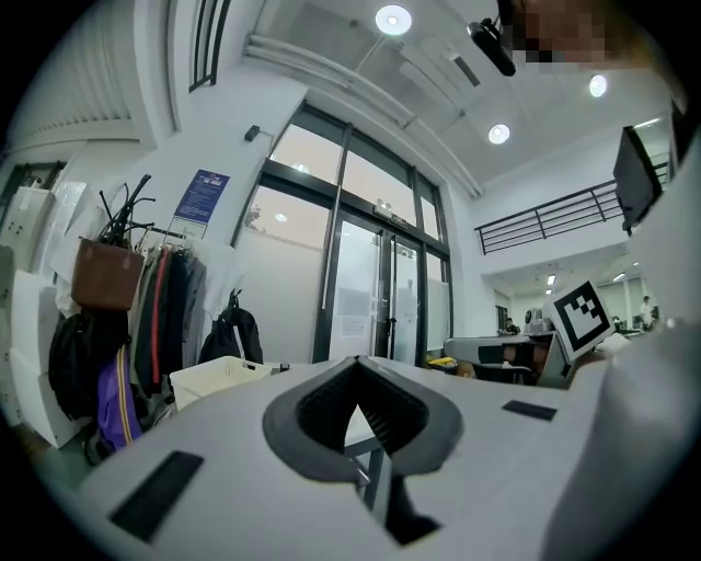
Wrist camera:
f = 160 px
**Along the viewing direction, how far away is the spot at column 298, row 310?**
I'd estimate 60.1 inches.

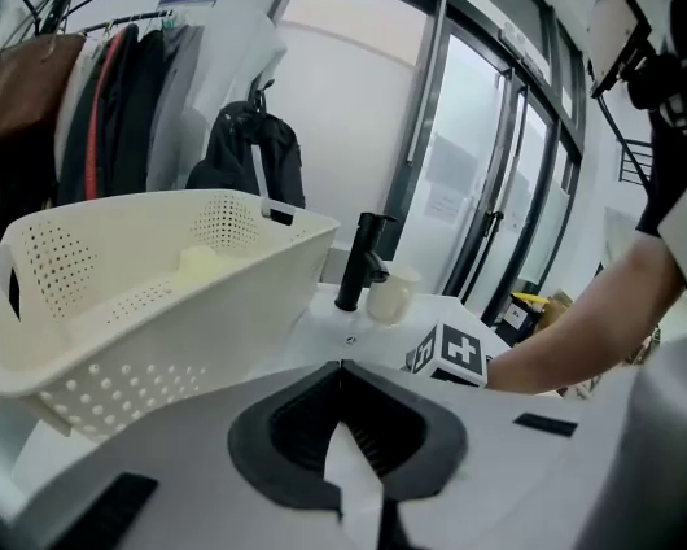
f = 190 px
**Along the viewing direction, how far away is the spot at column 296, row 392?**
I'd estimate 2.9 inches.

